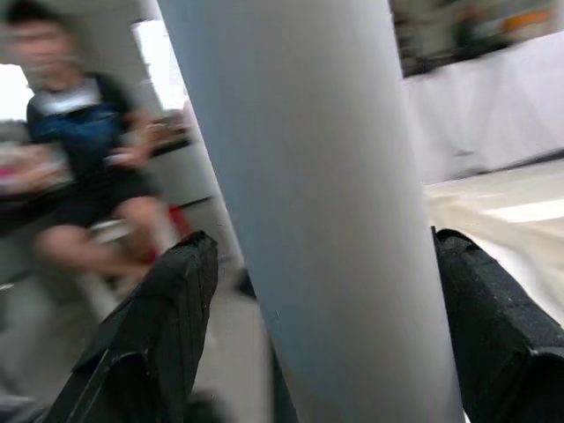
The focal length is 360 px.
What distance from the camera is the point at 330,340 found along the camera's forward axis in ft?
0.211

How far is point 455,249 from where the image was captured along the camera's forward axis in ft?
0.268

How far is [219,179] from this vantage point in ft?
0.218

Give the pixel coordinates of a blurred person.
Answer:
(79, 150)

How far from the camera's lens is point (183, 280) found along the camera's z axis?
77 millimetres

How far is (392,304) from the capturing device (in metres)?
0.062

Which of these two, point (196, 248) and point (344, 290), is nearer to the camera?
point (344, 290)

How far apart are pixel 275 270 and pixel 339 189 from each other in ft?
0.066

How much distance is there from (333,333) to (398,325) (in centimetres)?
1.2

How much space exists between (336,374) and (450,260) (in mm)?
36

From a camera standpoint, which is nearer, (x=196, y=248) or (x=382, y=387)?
(x=382, y=387)

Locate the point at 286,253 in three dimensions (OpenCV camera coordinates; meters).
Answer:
(0.001, 0.008, 0.062)

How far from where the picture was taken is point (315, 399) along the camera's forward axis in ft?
0.230

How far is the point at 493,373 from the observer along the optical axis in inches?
2.53

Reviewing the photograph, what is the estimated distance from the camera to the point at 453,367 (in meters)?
0.070

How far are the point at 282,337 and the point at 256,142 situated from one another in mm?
39

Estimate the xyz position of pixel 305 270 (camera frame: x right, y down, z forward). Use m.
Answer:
(0.004, 0.011, 0.062)

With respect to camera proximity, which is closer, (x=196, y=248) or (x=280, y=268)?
(x=280, y=268)
